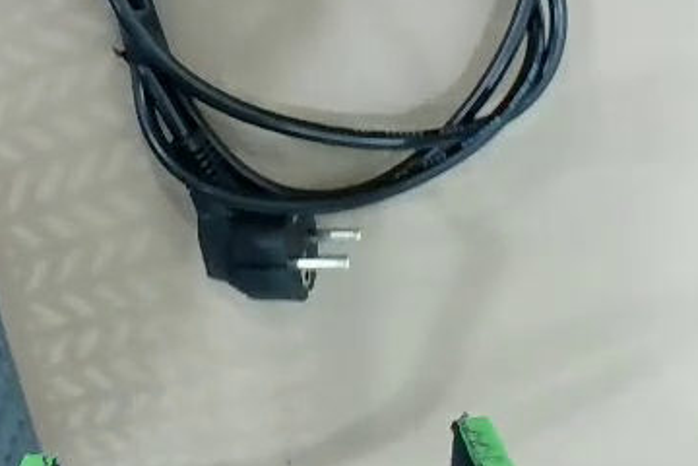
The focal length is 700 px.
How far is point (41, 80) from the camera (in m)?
0.234
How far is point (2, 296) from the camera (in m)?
0.264
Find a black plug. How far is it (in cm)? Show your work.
Pixel: (266, 255)
Opposite edges: (200, 245), (348, 267)
Size in the image = √((348 - 200)² + (267 - 245)²) = 150 px
Real size ≈ 5.2 cm
Depth = focal length · real size / size in the image = 700 · 5.2 / 150 = 24.3 cm
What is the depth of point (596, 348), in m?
0.291
